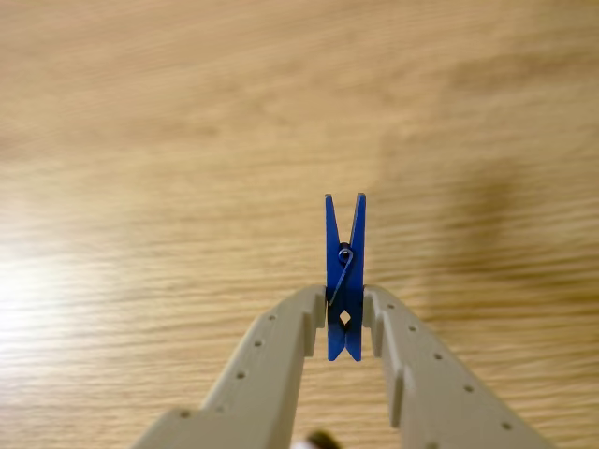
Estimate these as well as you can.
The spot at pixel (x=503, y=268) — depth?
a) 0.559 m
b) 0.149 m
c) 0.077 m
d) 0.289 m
b
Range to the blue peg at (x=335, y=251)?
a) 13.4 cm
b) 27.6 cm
a
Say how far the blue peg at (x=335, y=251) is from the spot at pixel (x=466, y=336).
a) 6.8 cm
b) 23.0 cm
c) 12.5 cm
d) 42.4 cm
a
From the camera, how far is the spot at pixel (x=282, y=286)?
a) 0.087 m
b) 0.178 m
b
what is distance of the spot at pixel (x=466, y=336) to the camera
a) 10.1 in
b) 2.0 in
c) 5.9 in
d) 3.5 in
c
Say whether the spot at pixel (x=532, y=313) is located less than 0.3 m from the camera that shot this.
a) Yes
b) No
a
